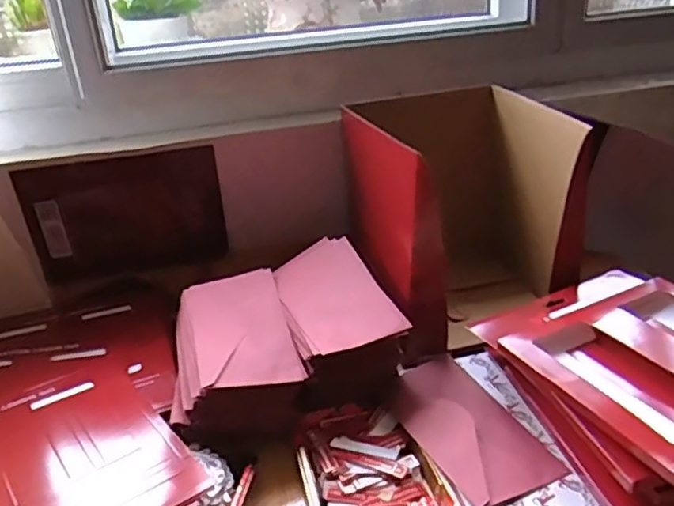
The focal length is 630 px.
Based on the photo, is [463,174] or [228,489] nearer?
[228,489]

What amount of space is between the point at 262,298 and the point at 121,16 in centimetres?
75.7

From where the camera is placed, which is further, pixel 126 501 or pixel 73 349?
pixel 73 349

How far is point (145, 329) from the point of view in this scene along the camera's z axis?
74.8 centimetres

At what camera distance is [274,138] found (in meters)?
0.77

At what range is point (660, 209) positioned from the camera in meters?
1.44

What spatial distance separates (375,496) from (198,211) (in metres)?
0.45

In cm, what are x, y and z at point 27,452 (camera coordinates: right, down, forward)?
(-26.6, 17.1, 53.8)

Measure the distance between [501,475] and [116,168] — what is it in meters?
0.59

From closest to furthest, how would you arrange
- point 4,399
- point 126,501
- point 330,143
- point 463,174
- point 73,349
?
1. point 126,501
2. point 4,399
3. point 73,349
4. point 330,143
5. point 463,174

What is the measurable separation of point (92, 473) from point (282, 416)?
167mm

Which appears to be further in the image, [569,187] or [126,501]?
[569,187]

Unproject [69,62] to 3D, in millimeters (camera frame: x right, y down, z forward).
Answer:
(-324, -231, 760)

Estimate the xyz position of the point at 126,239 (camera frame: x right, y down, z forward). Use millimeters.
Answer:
(-284, -18, 844)

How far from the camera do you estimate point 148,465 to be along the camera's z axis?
0.51 meters

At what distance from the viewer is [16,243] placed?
2.463 feet

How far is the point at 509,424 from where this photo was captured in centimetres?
55.2

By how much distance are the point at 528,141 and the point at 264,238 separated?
354 mm

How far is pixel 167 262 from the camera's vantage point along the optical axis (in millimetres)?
848

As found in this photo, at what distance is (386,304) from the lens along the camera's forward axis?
0.61 metres

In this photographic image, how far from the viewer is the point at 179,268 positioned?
84.9 centimetres

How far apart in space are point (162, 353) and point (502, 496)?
39.3 centimetres

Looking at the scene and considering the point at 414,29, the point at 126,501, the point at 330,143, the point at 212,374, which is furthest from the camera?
the point at 414,29
